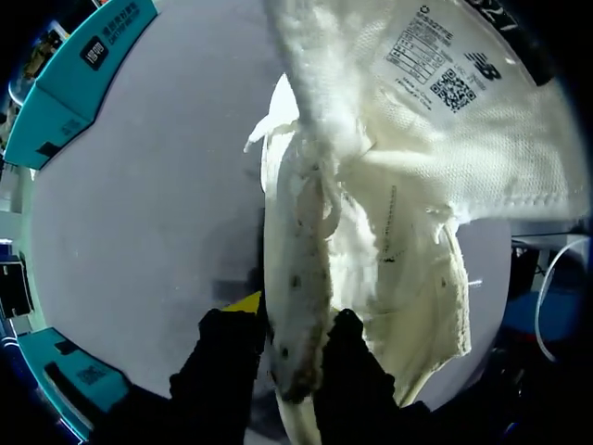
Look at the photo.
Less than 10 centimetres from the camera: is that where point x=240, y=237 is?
no
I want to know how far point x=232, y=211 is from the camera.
around 14.7 centimetres
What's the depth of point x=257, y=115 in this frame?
around 15.4 centimetres
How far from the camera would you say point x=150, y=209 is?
around 14.4 centimetres
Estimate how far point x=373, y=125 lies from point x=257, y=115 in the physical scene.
around 10.5 centimetres
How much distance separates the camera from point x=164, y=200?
around 14.5 centimetres
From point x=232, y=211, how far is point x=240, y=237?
around 2.1 centimetres
